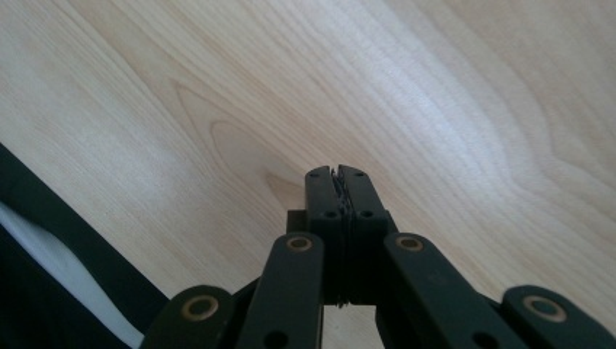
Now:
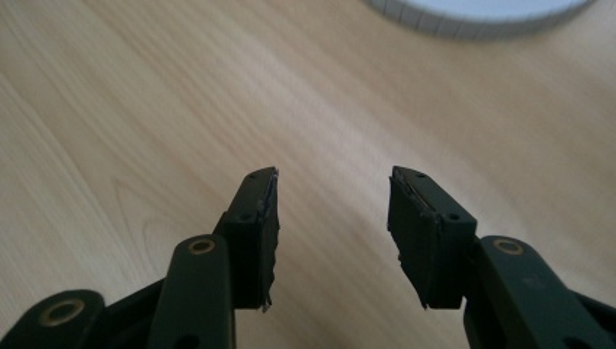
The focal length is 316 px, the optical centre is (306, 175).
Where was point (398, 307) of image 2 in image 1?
[433, 193]
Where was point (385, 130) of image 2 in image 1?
[440, 35]
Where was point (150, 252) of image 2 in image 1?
[220, 149]
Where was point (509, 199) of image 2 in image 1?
[540, 106]
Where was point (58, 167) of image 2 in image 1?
[113, 68]
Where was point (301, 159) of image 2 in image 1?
[357, 63]
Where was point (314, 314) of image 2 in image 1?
hidden
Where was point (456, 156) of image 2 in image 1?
[502, 64]
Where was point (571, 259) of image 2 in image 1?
[577, 157]
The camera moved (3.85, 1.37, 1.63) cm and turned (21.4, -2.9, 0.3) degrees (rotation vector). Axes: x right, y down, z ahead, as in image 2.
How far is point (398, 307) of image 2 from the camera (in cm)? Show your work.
Same point in image 1: (433, 193)
Lens distortion: small
With the camera's turn undone = (433, 193) rotated by (-21.4, 2.9, -0.3) degrees = (466, 321)
Disparity in x = 466 − 398 = 68 px
Pixels from centre = 466 − 306 = 160 px
Depth = (focal length × move right − pixels from centre × move ahead) ÷ disparity = (316 × 3.85 − 160 × 1.63) ÷ 68 = (1216.6 − 260.8) ÷ 68 = 955.8 ÷ 68 = 14.1 cm
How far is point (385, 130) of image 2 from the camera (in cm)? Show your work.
Same point in image 1: (440, 35)
Lens distortion: small
With the camera's turn undone = (440, 35) rotated by (-21.4, 2.9, -0.3) degrees = (446, 159)
Disparity in x = 446 − 385 = 61 px
Pixels from centre = 446 − 306 = 140 px
Depth = (focal length × move right − pixels from centre × move ahead) ÷ disparity = (316 × 3.85 − 140 × 1.63) ÷ 61 = (1216.6 − 228.2) ÷ 61 = 988.4 ÷ 61 = 16.2 cm
